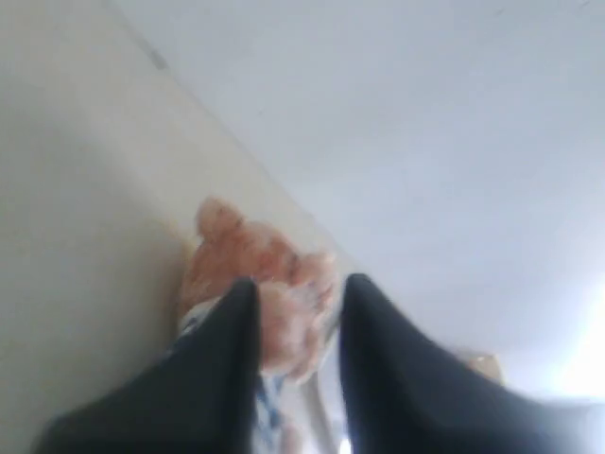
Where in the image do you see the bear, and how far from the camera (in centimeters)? (236,251), 28.7 centimetres
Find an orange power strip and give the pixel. I can't see the orange power strip here.
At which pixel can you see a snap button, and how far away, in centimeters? I can't see the snap button here.
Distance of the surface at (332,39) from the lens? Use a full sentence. Measured from the camera, the surface at (332,39) is 40.5 centimetres away.
